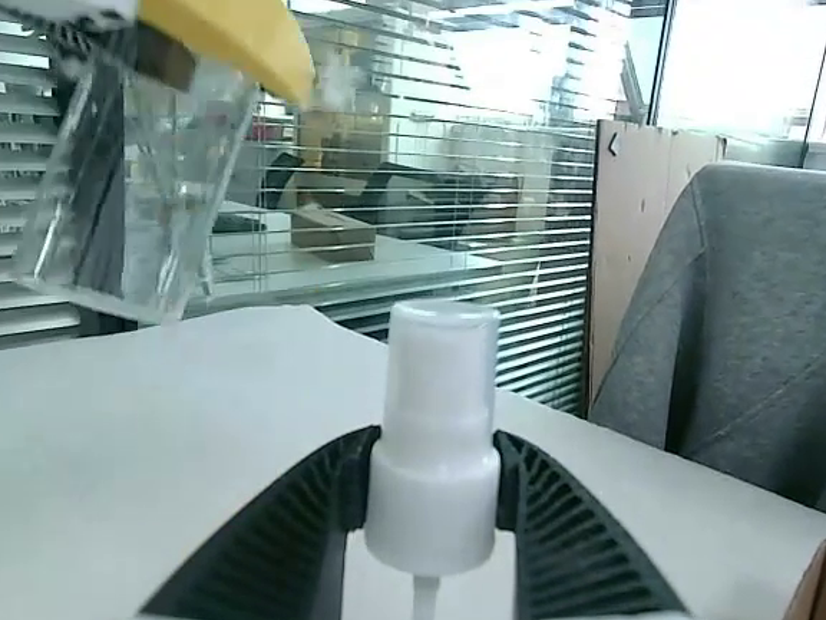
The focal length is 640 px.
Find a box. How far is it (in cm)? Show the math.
Position in the image: (336, 237)
Edge pixels: (324, 259), (339, 214)
Apparent size = √((339 − 324)² + (259 − 214)²) = 47 px
Real size ≈ 5.9 cm
Depth = focal length × real size ÷ apparent size = 640 × 5.9 ÷ 47 = 80.3 cm
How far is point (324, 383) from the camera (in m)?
0.52
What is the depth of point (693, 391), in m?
0.49
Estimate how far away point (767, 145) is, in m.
1.52
